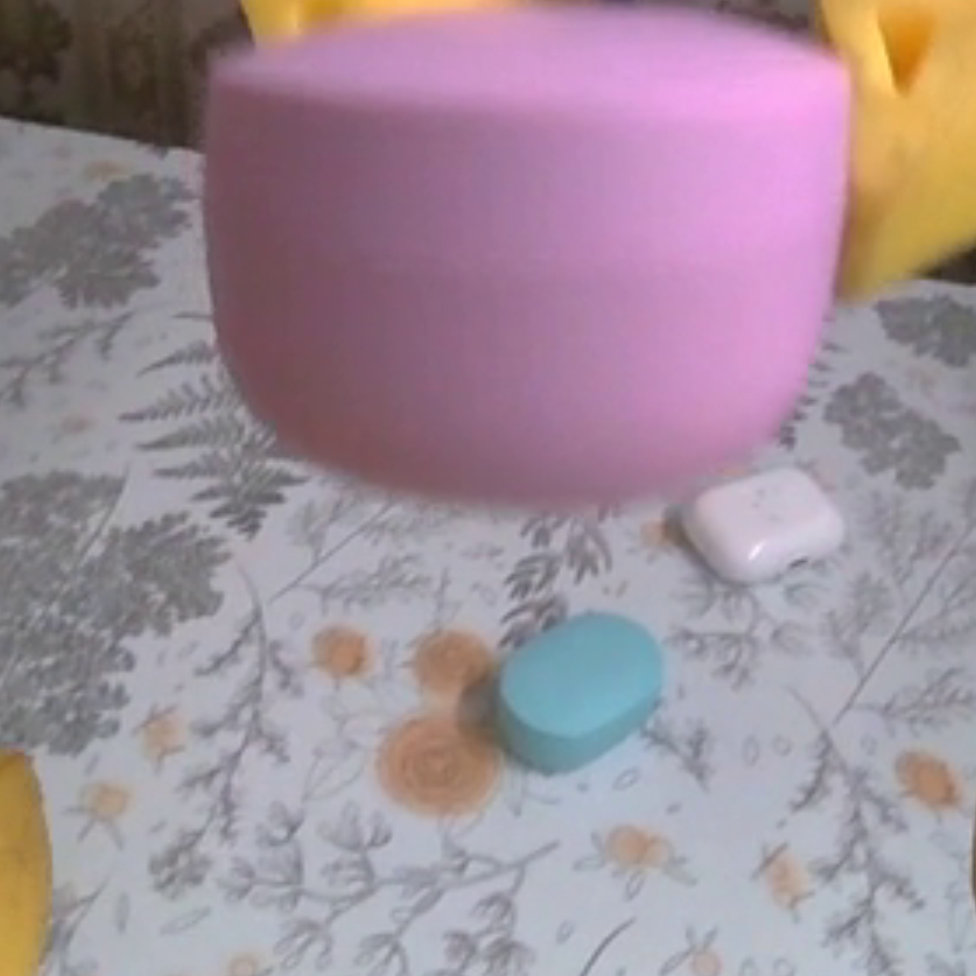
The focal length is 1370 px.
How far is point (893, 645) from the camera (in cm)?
49.8
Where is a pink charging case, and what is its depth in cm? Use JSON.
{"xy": [522, 239], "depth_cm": 7.0}
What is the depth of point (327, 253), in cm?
7.4
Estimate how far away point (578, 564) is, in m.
0.52
